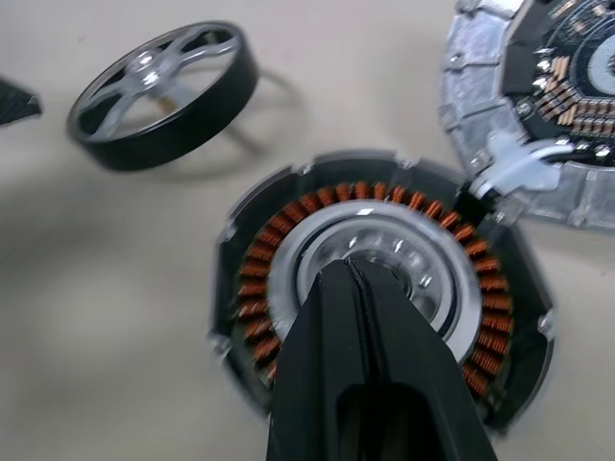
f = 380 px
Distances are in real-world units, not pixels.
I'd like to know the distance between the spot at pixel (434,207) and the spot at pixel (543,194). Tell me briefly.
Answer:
About 3 cm.
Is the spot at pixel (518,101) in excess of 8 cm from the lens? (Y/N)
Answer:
Y
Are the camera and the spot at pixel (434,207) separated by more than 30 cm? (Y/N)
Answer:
N
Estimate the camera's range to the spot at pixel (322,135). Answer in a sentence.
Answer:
It's 17 cm away.
